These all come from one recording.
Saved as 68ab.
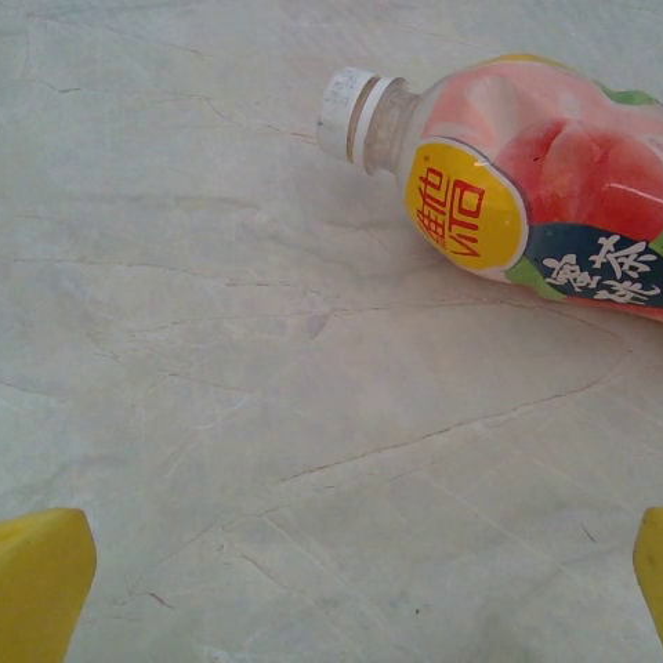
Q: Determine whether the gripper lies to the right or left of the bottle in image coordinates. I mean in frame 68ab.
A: Left.
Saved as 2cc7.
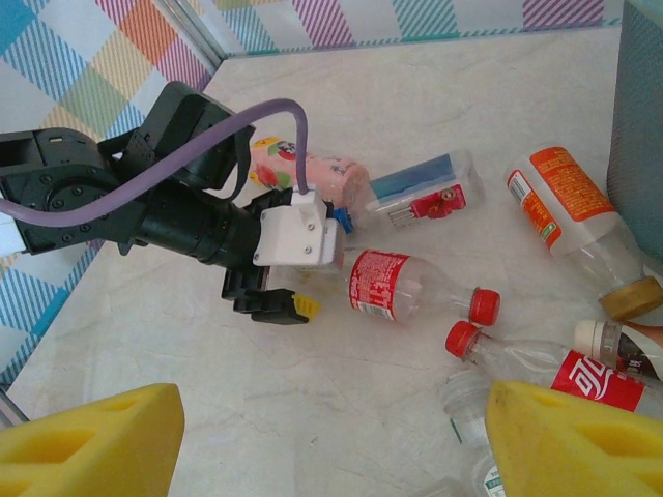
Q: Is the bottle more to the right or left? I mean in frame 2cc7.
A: Right.
